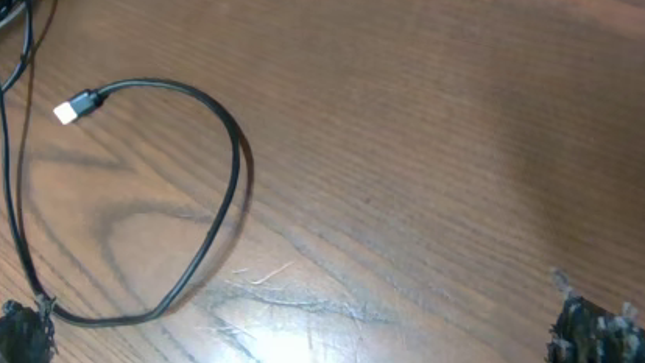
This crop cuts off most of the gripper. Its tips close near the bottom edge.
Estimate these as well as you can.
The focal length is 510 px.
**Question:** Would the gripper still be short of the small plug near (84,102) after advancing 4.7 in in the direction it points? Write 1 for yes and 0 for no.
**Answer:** 1

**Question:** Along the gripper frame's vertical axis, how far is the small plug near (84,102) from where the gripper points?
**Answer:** Move the gripper 1.5 in down.

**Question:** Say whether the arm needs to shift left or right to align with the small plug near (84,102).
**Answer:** Looks like left.

